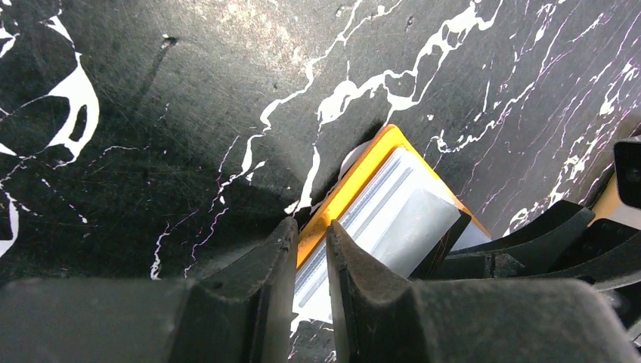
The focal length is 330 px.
Question: Would the spot at <492, 259> be farther from the viewpoint than the spot at <475, 42>? (Y/N)
Answer: Y

Question: What's the range from the camera to the spot at <263, 135>?
Answer: It's about 12.4 centimeters away.

Question: Along the viewing direction, how far away is the spot at <314, 165>?
Answer: Estimated at 14.2 centimeters.

Question: distance from camera to the spot at <54, 267>?
Answer: I'd estimate 10.8 centimeters.

Question: The spot at <375, 154> or the spot at <88, 330>, which one's closer?
Answer: The spot at <88, 330>.

